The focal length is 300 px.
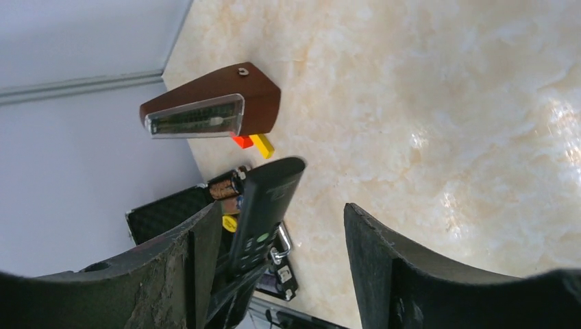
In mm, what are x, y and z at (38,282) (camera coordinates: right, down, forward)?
(-36, 16, 42)

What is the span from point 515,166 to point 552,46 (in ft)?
0.325

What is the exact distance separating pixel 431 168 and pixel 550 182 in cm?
10.1

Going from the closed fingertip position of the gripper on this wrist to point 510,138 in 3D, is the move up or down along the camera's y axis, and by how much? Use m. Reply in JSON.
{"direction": "up", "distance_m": 0.045}

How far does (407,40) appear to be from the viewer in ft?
0.983

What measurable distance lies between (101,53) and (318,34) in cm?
60.2

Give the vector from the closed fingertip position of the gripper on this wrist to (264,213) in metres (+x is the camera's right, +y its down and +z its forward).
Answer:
(-0.013, 0.010, 0.045)

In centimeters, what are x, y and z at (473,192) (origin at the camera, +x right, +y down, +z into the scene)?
(18.4, 2.7, 29.6)

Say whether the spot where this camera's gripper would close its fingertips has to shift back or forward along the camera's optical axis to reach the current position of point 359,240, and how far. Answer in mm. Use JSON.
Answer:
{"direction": "back", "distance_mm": 32}

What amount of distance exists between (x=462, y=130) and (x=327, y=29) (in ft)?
0.659

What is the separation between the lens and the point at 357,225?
119mm

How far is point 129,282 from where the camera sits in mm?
61

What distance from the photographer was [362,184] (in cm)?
40.6

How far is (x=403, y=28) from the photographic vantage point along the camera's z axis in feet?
0.979

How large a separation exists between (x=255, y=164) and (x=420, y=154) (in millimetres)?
360

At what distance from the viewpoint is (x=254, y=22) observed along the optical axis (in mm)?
475

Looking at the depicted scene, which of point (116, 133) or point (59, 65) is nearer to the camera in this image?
point (59, 65)

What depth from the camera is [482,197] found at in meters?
0.290

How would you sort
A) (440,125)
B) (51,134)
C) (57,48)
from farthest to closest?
(51,134) → (57,48) → (440,125)

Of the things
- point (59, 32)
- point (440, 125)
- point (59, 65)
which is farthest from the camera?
point (59, 65)

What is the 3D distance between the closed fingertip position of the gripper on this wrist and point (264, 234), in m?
0.076

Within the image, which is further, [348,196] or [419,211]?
[348,196]

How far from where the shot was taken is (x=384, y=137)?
1.172ft

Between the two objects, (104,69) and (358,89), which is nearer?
(358,89)

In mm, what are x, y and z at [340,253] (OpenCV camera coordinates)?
(83, 145, 491)

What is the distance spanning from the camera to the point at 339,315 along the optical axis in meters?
0.550

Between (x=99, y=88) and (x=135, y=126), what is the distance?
0.134m
